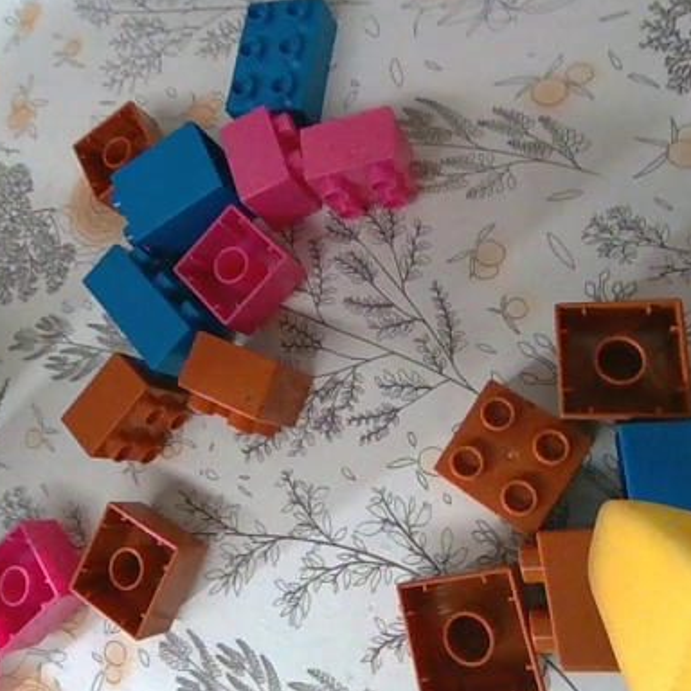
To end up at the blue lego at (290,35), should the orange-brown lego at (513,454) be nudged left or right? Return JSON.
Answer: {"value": "left"}
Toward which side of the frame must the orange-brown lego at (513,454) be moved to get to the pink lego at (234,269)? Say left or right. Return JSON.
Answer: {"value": "left"}
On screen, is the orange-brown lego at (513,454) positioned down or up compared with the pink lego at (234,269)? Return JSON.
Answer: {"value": "down"}
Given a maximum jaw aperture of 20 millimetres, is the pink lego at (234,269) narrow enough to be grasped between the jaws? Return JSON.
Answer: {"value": false}
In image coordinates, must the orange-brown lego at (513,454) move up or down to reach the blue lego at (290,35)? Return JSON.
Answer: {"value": "up"}
